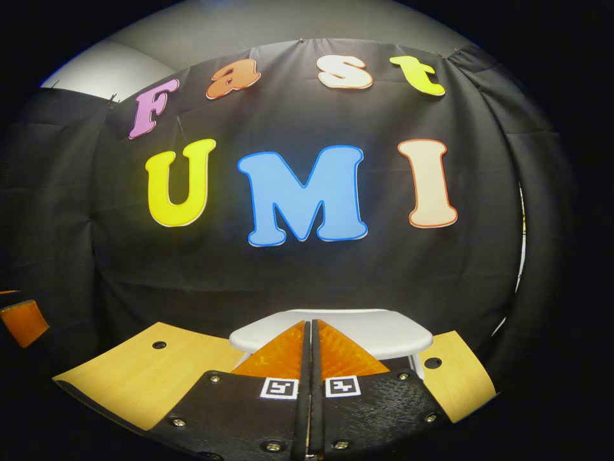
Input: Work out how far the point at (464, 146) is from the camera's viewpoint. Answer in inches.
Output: 18.3 inches.
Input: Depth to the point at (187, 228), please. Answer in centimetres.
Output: 56.2 centimetres.
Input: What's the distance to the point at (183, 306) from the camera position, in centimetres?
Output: 59.5 centimetres.
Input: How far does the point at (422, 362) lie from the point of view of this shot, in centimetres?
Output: 39.1 centimetres.
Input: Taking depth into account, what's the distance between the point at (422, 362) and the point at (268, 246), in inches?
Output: 23.4 inches.
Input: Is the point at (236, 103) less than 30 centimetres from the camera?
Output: No.
